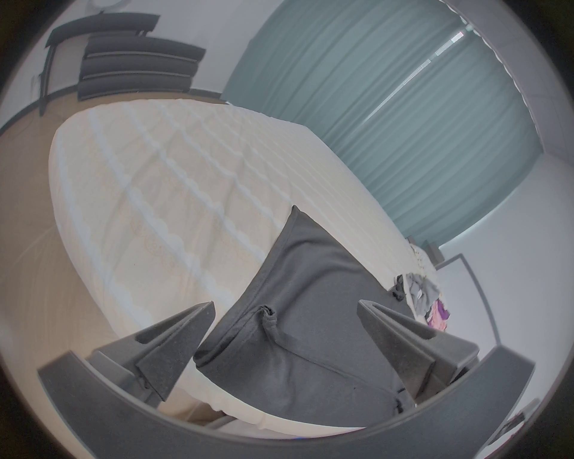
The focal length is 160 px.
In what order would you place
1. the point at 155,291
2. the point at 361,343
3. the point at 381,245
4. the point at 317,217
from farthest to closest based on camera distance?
the point at 381,245, the point at 317,217, the point at 361,343, the point at 155,291

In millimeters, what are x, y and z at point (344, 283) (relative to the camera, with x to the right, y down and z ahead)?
(117, 109, 295)

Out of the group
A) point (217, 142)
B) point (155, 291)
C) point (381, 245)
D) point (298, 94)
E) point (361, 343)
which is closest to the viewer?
point (155, 291)

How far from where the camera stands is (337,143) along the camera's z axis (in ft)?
4.673

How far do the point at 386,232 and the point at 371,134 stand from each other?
1.062 m

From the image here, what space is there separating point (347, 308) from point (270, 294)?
0.167 m

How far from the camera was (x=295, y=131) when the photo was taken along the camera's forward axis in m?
0.829

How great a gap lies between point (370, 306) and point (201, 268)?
164 millimetres

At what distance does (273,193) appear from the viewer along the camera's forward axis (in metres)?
0.319

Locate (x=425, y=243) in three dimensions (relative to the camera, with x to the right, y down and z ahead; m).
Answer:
(1.768, 0.174, 1.560)

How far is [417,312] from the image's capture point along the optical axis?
505 millimetres

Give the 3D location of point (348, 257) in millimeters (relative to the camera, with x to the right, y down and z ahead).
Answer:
(148, 67, 356)

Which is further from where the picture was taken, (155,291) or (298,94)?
(298,94)

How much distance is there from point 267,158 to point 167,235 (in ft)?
1.076

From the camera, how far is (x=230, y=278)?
0.574ft

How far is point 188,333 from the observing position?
0.205 feet

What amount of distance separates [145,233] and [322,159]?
0.850 metres

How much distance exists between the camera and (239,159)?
0.313m

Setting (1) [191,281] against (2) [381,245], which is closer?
(1) [191,281]

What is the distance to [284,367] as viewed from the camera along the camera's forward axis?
0.142 meters

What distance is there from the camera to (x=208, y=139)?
0.284 metres

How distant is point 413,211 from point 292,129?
1568 mm
